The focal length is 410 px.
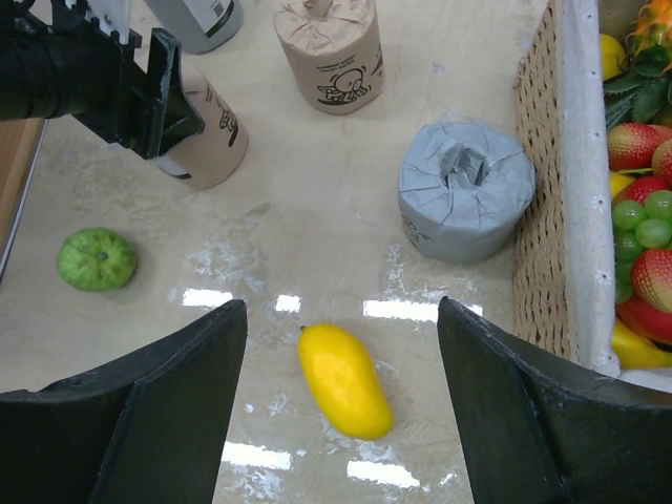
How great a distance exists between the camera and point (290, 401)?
42.4cm

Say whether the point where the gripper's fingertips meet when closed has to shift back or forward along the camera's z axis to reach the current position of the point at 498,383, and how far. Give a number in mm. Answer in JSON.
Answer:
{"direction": "back", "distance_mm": 59}

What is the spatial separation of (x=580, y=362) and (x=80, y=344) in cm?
50.8

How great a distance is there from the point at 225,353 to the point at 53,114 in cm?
26.2

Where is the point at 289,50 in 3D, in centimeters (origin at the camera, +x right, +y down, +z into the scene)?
(-5.7, -21.3, 42.2)

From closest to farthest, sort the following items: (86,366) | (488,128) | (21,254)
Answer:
(488,128)
(86,366)
(21,254)

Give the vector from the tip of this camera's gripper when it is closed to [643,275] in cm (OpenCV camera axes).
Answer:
(18.2, -0.7, 9.8)

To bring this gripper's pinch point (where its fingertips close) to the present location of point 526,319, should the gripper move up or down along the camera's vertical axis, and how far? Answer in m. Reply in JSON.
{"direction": "down", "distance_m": 0.037}

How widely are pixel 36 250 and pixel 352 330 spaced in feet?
1.384

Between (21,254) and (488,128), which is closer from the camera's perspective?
(488,128)

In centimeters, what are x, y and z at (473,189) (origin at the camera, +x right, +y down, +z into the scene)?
(10.3, -5.5, 33.1)

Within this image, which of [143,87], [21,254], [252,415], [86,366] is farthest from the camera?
[21,254]

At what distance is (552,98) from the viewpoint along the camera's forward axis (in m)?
0.346

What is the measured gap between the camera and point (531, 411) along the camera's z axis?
0.243 feet

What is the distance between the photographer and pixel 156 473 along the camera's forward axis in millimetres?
80

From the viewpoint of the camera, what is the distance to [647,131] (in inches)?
11.64

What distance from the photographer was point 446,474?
1.261 feet

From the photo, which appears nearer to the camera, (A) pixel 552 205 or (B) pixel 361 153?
(A) pixel 552 205

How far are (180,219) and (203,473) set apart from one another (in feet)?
1.449

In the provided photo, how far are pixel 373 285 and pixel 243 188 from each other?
199mm

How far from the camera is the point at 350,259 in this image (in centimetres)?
45.5

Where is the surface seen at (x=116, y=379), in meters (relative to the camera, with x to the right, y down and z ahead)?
(-0.043, 0.023, 0.078)

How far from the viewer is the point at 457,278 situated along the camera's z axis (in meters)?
0.431

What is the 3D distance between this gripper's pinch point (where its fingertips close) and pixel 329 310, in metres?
0.297

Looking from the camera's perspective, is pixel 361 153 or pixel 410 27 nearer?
pixel 361 153

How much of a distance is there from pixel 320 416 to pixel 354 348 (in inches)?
3.51

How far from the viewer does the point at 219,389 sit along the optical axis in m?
0.118
